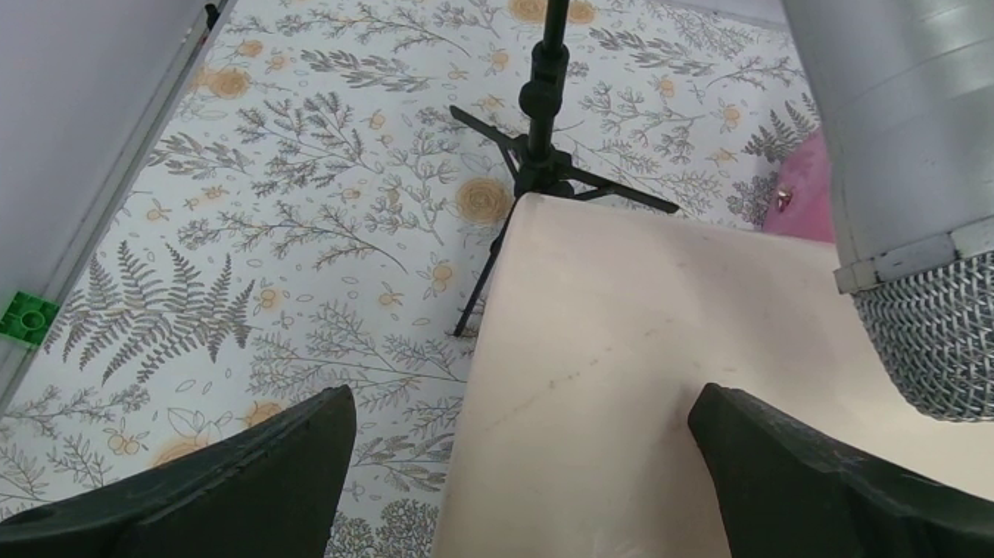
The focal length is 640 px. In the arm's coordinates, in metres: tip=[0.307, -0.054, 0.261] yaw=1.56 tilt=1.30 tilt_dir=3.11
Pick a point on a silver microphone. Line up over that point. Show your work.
Silver microphone: at (968, 156)
Where the gripper would land: (524, 405)
Gap right in the image ≈ 0.068 m
Gap up in the image ≈ 0.024 m
Image right, in the arm's axes = (cos(yaw), sin(yaw)) = (cos(1.56), sin(1.56)) = (0.011, 1.000)
Image up, in the arm's axes = (-sin(yaw), cos(yaw)) = (-1.000, 0.011)
Move = gap right * image right + gap up * image up = 0.068 * (0.011, 1.000) + 0.024 * (-1.000, 0.011) = (-0.023, 0.068) m
Goal = tip + move = (0.307, -0.054) + (-0.023, 0.068) = (0.284, 0.014) m
Distance to move = sqrt((-0.023)^2 + 0.068^2) = 0.072 m
Lined up before moving (within 0.02 m)? 0.072 >= 0.02, so no
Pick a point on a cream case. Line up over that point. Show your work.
Cream case: at (616, 405)
Where the gripper would land: (524, 405)
Gap right in the image ≈ 0.022 m
Gap up in the image ≈ 0.000 m
Image right, in the arm's axes = (cos(yaw), sin(yaw)) = (cos(1.56), sin(1.56)) = (0.011, 1.000)
Image up, in the arm's axes = (-sin(yaw), cos(yaw)) = (-1.000, 0.011)
Move = gap right * image right + gap up * image up = 0.022 * (0.011, 1.000) + 0.000 * (-1.000, 0.011) = (0.000, 0.022) m
Goal = tip + move = (0.307, -0.054) + (0.000, 0.022) = (0.307, -0.032) m
Distance to move = sqrt(0.000^2 + 0.022^2) = 0.022 m
Lined up before moving (within 0.02 m)? 0.022 >= 0.02, so no
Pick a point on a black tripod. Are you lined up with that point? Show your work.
Black tripod: at (544, 124)
Where the gripper would land: (524, 405)
Gap right in the image ≈ 0.019 m
Gap up in the image ≈ 0.207 m
Image right, in the arm's axes = (cos(yaw), sin(yaw)) = (cos(1.56), sin(1.56)) = (0.011, 1.000)
Image up, in the arm's axes = (-sin(yaw), cos(yaw)) = (-1.000, 0.011)
Move = gap right * image right + gap up * image up = 0.019 * (0.011, 1.000) + 0.207 * (-1.000, 0.011) = (-0.207, 0.021) m
Goal = tip + move = (0.307, -0.054) + (-0.207, 0.021) = (0.100, -0.033) m
Distance to move = sqrt((-0.207)^2 + 0.021^2) = 0.208 m
Lined up (within 0.02 m)? 0.208 >= 0.02, so no
